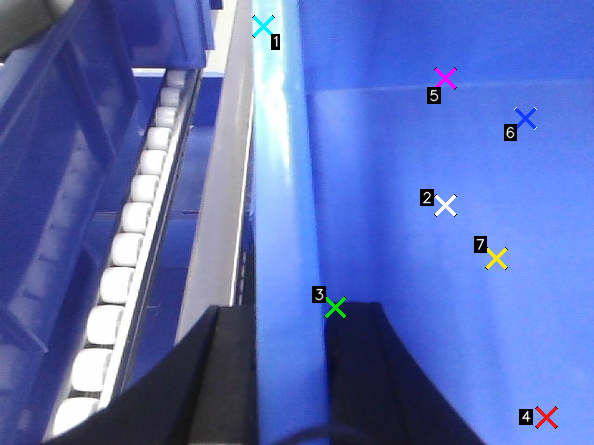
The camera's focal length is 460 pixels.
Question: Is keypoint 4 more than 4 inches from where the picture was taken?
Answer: Yes

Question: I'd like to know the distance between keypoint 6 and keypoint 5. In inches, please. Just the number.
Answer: 2.3

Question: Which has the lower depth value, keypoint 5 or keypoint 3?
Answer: keypoint 3

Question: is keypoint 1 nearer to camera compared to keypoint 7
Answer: Yes

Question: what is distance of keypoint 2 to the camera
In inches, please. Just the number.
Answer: 11.5

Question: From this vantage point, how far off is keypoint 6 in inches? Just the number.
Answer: 12.3

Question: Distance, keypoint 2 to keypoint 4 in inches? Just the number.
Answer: 4.9

